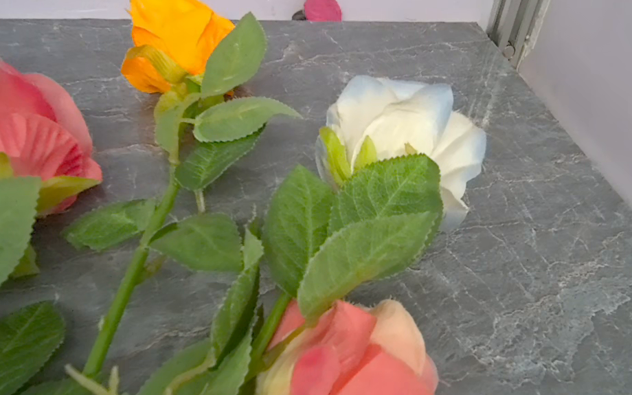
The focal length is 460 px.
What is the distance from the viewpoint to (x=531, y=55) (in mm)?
434

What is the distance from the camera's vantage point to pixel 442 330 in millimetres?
201

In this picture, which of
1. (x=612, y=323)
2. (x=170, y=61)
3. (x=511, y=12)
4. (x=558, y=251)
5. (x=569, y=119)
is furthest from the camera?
(x=511, y=12)

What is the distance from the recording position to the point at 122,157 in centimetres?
28.0

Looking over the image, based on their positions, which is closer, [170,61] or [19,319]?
[19,319]

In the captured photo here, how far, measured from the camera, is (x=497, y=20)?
448mm

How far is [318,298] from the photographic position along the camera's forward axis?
0.151 metres

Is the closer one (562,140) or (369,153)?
(369,153)

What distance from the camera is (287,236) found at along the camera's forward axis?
0.572 feet

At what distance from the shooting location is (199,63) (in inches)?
11.00

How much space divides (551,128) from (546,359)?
0.189 metres

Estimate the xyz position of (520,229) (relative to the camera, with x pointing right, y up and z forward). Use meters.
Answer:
(0.117, -0.017, 0.250)

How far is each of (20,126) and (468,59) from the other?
0.319 meters

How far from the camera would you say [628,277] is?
0.226m

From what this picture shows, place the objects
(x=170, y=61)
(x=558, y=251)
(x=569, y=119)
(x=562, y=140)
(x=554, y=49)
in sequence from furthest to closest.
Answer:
(x=554, y=49), (x=569, y=119), (x=562, y=140), (x=170, y=61), (x=558, y=251)

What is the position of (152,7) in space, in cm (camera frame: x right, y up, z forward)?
(-8.7, 9.5, 28.0)

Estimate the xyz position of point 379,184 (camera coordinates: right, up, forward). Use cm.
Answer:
(2.7, 0.4, 18.6)

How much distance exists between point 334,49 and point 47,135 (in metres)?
0.234

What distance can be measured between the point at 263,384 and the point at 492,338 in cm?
11.4

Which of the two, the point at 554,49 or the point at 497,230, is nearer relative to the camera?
the point at 497,230

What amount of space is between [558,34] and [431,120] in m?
0.277

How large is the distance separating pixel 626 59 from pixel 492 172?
5.97 inches

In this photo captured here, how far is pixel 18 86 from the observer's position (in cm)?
21.4
